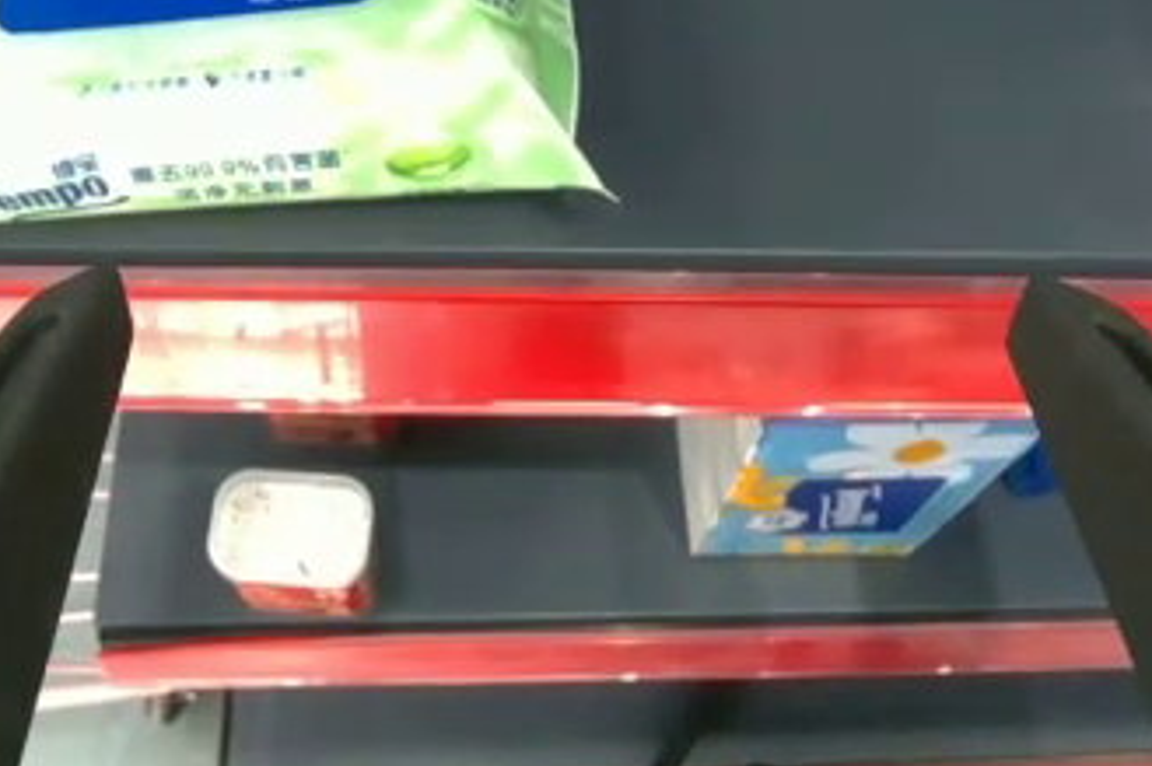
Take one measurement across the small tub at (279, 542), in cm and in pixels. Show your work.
Actual span ≈ 9.6 cm
Edges: (208, 542), (372, 542)
Span in pixels = 372 − 208 = 164 px
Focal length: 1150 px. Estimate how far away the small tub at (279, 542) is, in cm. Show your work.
Depth = focal length × actual span ÷ span in pixels = 1150 × 9.6 ÷ 164 = 67.3 cm
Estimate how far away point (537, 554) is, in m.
0.745
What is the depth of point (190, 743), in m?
1.229
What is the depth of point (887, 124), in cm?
35.3
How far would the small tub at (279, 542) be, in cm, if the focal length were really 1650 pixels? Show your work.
Depth = focal length × actual span ÷ span in pixels = 1650 × 9.6 ÷ 164 = 96.6 cm
